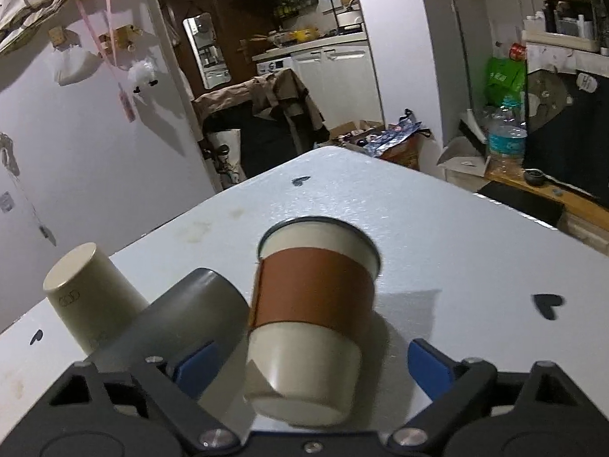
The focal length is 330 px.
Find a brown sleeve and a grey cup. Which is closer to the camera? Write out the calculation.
Brown sleeve: pixel (309, 308), depth: about 15.6 cm
Grey cup: pixel (194, 304), depth: about 19.1 cm
Compare the depths: 15.6 < 19.1
Closer: brown sleeve
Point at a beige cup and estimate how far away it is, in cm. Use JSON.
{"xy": [87, 295], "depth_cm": 18.1}
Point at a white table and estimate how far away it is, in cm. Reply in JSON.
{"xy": [465, 255], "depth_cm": 25.0}
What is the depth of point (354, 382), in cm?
15.8
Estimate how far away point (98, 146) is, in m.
0.779
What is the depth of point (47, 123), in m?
0.656
